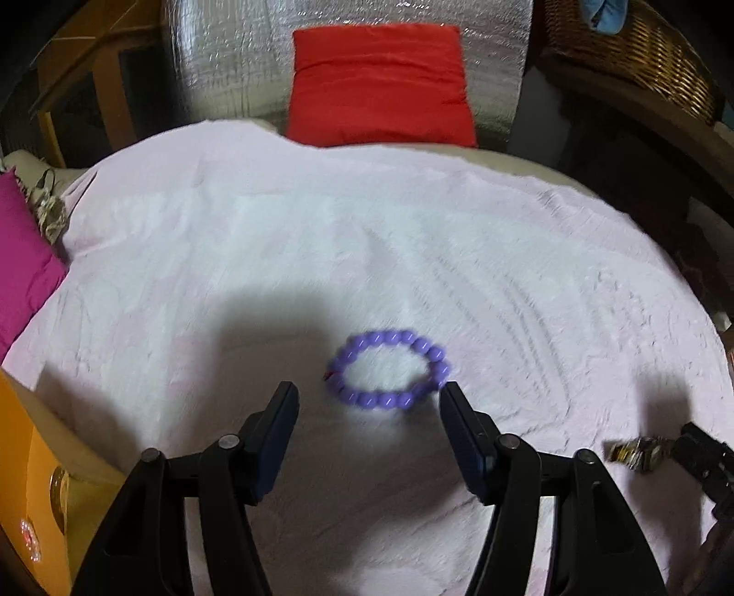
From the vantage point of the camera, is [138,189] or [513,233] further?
[138,189]

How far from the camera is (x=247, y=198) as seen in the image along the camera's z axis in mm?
271

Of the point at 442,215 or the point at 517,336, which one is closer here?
the point at 517,336

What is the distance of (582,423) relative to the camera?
0.118 m

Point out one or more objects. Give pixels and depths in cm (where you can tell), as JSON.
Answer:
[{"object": "pale pink textured cloth", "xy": [321, 238], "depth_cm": 21.8}, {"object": "wicker basket", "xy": [642, 51]}, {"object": "red cushion", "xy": [379, 85], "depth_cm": 43.3}, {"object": "purple bead bracelet", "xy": [387, 369]}, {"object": "silver foil panel", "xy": [230, 60]}, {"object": "magenta cushion", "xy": [20, 271]}]

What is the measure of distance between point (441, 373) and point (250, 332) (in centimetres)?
11.3

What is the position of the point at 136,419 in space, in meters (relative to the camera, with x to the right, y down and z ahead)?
(-0.141, 0.064, 0.121)

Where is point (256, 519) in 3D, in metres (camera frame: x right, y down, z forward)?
(-0.049, 0.092, 0.095)

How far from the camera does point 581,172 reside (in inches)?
24.24

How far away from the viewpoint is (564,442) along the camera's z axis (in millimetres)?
113

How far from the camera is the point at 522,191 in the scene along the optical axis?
0.281 m

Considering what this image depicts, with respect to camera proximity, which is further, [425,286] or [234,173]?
[234,173]

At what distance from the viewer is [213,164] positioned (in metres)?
0.292

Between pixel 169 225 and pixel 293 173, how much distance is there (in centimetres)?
16.5

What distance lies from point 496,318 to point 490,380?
4.5 centimetres

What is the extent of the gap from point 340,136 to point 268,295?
42.9 centimetres

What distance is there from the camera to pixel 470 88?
54.3 cm

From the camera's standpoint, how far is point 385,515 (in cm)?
9.8
